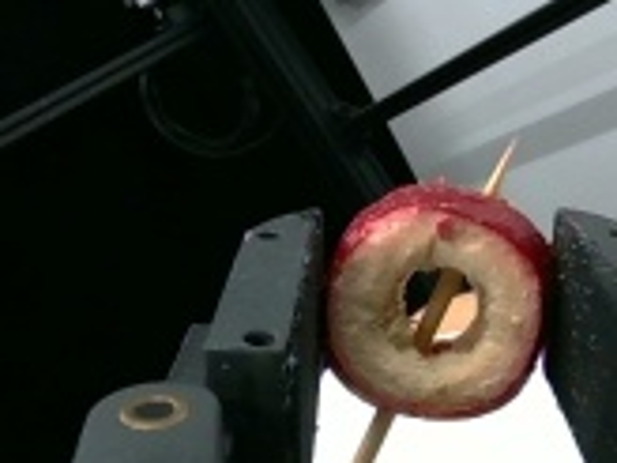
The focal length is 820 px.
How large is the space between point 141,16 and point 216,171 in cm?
31.8

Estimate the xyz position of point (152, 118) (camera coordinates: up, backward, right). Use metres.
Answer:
(0.206, -1.524, -0.282)

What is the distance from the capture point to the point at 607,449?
0.281 feet

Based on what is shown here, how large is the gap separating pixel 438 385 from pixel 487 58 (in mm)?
1297

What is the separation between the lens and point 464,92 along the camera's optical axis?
1.806m

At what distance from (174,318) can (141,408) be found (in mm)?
1450

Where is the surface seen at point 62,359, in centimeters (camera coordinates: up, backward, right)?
(-21.0, -137.1, -40.1)

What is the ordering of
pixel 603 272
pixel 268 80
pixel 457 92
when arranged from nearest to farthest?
1. pixel 603 272
2. pixel 268 80
3. pixel 457 92

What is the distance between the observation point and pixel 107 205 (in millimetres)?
1456

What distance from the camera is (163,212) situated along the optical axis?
1.519m

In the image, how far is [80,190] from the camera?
1432 millimetres

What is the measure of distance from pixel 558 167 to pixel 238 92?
70.5cm

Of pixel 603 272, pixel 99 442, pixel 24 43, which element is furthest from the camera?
pixel 24 43

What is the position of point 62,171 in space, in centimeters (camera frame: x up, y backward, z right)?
(10.1, -141.4, -41.2)

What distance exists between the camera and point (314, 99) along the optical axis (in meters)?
1.583

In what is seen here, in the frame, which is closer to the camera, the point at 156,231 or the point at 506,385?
the point at 506,385

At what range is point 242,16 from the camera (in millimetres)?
1530

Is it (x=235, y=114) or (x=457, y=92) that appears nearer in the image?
(x=235, y=114)

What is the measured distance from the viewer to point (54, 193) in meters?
1.403

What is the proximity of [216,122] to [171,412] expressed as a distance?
5.149ft

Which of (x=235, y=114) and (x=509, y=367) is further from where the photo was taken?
(x=235, y=114)

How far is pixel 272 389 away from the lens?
0.077m

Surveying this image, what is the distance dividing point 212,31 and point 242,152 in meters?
0.238
